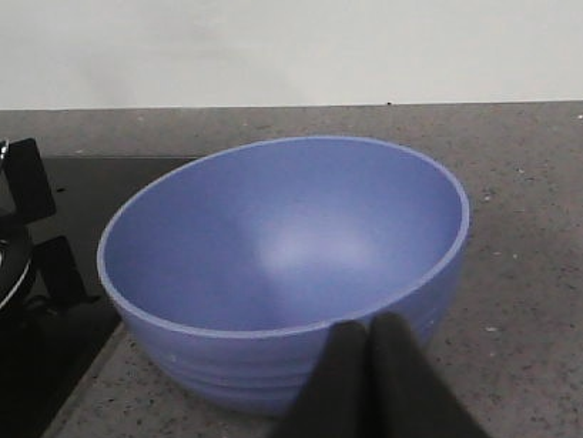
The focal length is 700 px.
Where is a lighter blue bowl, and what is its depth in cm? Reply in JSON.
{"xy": [265, 243], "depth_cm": 35.2}
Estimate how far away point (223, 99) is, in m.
0.597
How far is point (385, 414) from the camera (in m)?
0.084
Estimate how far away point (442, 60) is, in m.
0.553
